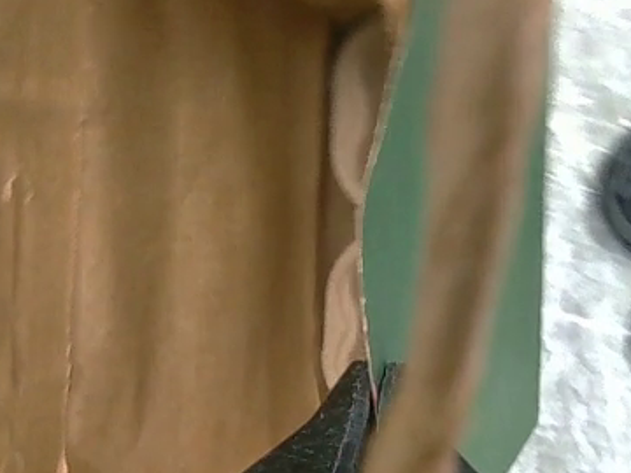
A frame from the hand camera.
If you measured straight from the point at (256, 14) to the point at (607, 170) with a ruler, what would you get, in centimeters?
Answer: 23.3
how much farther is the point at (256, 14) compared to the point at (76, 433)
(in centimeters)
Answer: 8.8
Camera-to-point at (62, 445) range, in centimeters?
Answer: 20.2
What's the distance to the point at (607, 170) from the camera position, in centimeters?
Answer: 40.4
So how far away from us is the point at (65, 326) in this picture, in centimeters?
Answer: 20.6
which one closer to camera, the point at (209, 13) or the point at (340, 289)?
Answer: point at (209, 13)
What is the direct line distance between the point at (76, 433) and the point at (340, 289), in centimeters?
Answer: 15.0
